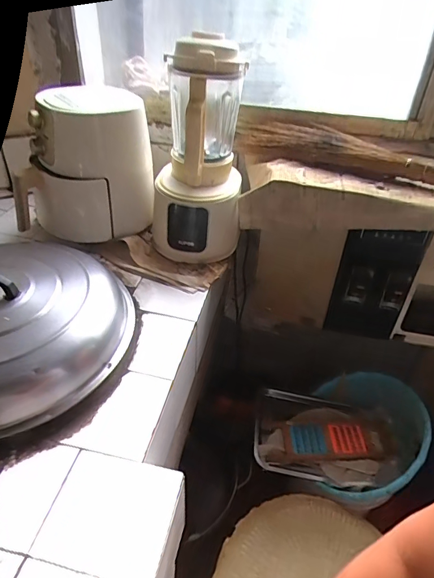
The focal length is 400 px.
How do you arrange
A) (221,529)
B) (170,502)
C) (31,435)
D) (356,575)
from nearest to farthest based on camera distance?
(356,575)
(170,502)
(31,435)
(221,529)

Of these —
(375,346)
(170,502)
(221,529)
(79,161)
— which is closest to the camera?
(170,502)

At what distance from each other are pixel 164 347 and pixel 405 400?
0.72 m

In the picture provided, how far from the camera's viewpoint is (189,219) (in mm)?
904

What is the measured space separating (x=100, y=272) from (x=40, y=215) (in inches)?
12.85

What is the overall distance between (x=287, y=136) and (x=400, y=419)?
2.602 feet

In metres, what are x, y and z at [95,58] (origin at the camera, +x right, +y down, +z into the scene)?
(-0.384, -0.729, 1.277)

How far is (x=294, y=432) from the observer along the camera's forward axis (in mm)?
1081

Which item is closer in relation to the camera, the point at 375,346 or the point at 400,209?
the point at 400,209

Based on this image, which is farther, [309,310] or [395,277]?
[309,310]

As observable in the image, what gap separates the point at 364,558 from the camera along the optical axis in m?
0.30

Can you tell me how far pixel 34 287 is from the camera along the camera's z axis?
694mm

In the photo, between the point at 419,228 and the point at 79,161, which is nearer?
the point at 419,228

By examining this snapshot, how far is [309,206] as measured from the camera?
2.891 ft

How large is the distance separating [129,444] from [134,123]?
27.56 inches

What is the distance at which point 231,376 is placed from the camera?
1494mm

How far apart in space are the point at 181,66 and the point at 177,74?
0.03 m

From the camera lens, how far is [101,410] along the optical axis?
62.9 centimetres

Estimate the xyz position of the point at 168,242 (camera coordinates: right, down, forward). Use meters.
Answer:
(-0.115, -0.108, 0.951)

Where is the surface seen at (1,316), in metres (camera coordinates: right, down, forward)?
(-0.340, 0.043, 0.637)

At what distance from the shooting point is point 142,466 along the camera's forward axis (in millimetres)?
562

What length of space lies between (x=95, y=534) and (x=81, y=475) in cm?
8.3

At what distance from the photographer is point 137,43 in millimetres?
2420
